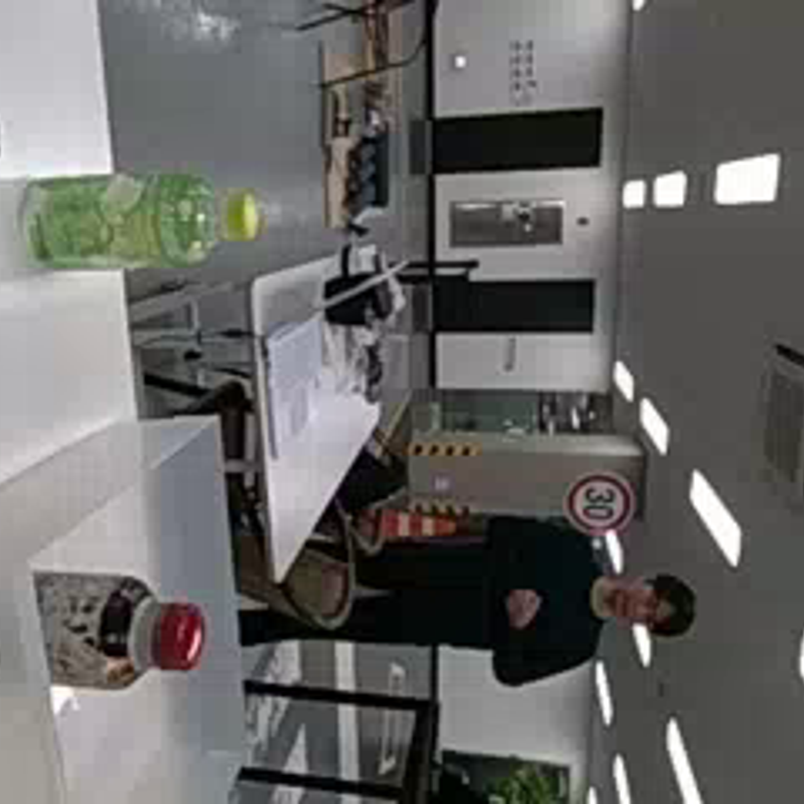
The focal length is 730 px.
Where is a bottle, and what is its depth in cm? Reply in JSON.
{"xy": [105, 222], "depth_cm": 46.6}
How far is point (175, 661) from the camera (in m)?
0.405
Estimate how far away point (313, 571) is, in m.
1.840
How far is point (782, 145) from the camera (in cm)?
407.7
